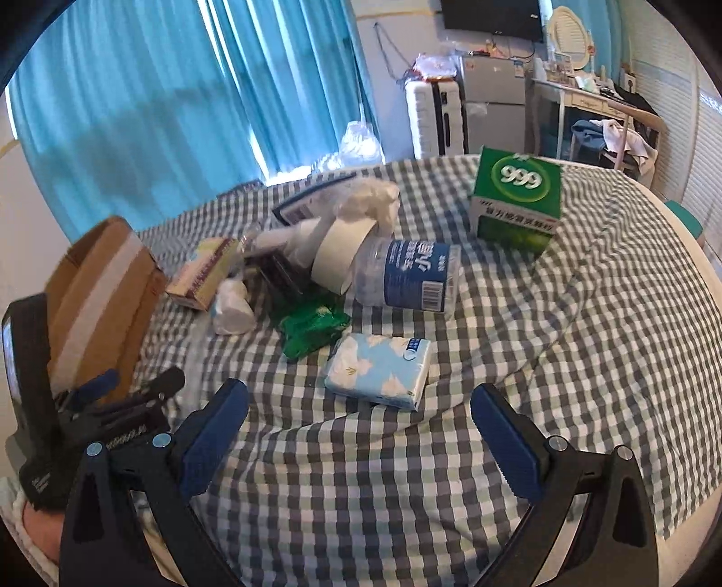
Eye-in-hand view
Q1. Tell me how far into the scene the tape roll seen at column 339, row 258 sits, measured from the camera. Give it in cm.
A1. 24.0 centimetres

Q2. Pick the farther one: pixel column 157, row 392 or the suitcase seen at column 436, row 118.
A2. the suitcase seen at column 436, row 118

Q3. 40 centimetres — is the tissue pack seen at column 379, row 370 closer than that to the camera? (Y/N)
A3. Y

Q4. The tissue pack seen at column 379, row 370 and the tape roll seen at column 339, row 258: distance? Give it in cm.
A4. 10.2 centimetres

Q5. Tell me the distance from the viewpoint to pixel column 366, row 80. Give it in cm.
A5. 146.3 centimetres

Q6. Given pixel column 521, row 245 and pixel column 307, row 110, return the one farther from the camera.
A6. pixel column 307, row 110

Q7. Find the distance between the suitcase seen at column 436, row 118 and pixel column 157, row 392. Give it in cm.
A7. 170.1 centimetres

